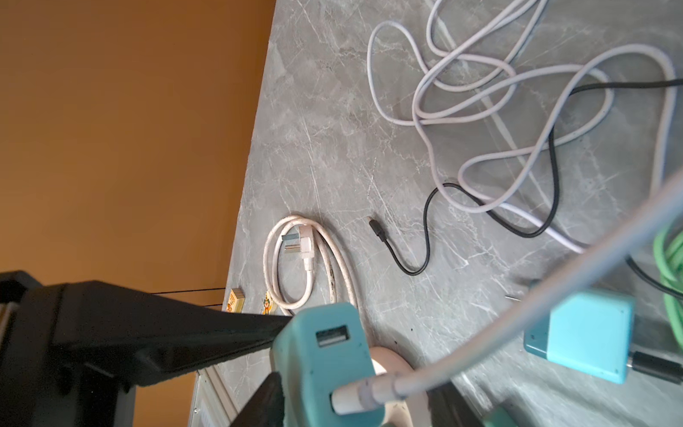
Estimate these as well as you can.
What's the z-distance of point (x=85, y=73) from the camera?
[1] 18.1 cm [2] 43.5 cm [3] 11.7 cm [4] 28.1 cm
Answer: 2
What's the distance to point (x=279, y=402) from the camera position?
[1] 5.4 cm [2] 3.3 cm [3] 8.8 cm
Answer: 3
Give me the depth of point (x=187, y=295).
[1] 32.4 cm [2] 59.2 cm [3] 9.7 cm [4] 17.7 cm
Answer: 2
